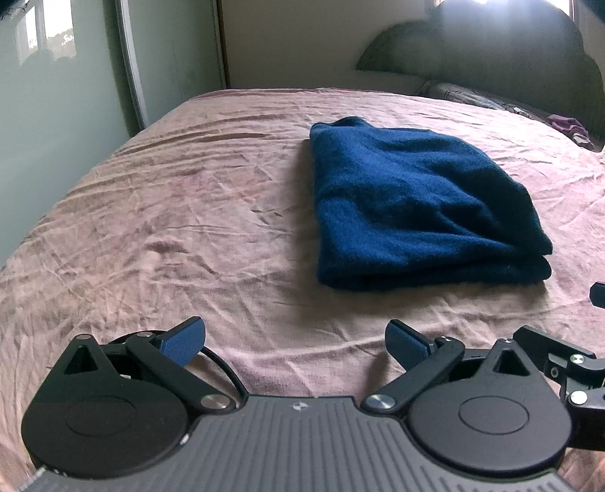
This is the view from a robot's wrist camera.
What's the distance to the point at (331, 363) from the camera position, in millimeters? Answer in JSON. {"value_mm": 149}
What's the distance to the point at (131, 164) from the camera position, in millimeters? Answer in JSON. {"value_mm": 360}
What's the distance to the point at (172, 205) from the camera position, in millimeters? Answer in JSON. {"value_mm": 270}
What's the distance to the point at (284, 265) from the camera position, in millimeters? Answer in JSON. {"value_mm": 204}
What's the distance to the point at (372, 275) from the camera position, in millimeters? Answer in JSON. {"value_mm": 182}
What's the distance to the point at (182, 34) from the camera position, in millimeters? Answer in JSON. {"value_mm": 907}
